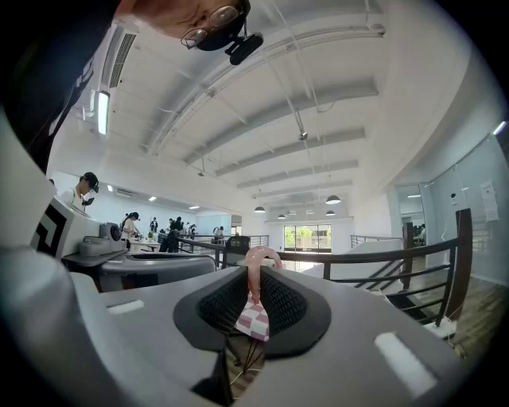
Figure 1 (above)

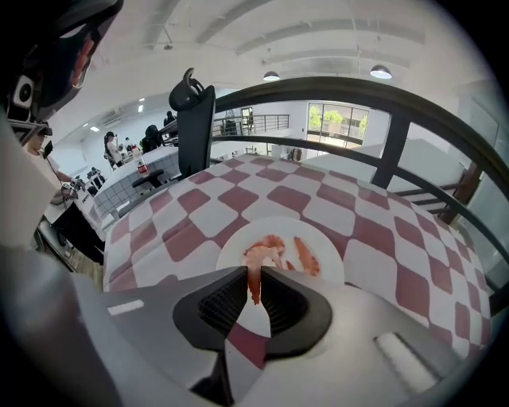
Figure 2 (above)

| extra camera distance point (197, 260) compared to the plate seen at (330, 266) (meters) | 0.03 |
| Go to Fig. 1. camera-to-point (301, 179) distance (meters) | 4.93 |
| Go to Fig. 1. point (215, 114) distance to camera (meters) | 2.16 |
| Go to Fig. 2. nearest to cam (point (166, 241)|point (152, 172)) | point (166, 241) |
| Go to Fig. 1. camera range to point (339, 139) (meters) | 2.58 |
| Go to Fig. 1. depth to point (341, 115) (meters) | 1.99 |
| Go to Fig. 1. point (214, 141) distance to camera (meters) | 2.97 |
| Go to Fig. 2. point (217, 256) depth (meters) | 0.15 |
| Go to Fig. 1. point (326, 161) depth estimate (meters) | 3.70 |
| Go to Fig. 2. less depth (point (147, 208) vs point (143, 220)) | point (143, 220) |
